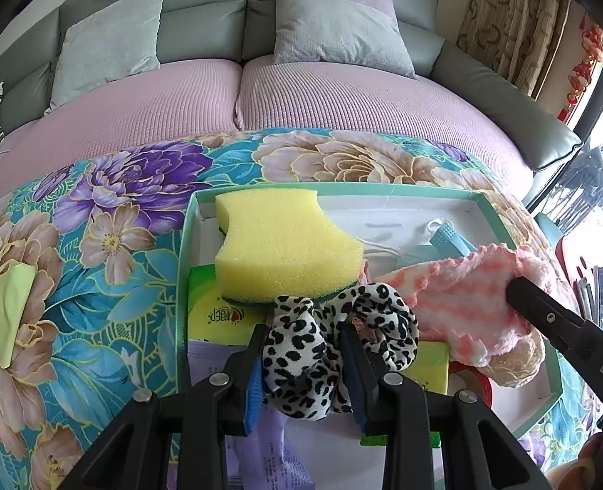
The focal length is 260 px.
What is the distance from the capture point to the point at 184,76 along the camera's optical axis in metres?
0.443

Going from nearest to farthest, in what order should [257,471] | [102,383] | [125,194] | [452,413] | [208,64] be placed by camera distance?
1. [452,413]
2. [257,471]
3. [102,383]
4. [125,194]
5. [208,64]

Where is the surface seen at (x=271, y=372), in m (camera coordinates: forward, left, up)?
(0.090, 0.012, -0.049)

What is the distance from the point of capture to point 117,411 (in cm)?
10.7

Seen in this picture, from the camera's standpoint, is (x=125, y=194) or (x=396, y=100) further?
(x=396, y=100)

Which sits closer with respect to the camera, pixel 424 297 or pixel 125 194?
pixel 424 297

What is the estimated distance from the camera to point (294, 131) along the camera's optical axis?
11.99 inches

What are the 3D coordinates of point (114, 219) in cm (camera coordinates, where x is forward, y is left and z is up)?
(19.5, 17.7, 2.8)

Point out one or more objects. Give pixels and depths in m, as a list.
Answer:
- leopard-print scrunchie [337,347]: 0.105 m
- green packet [212,313]: 0.135 m

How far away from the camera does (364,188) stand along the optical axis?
0.208 metres

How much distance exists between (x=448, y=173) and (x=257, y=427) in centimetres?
34.3

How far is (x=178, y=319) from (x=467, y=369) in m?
0.193

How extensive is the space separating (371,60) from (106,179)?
0.670 meters

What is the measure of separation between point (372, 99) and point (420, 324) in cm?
43.3

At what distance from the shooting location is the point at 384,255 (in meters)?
0.199

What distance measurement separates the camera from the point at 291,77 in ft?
1.472

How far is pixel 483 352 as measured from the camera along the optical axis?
0.103 metres

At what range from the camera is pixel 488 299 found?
0.118m
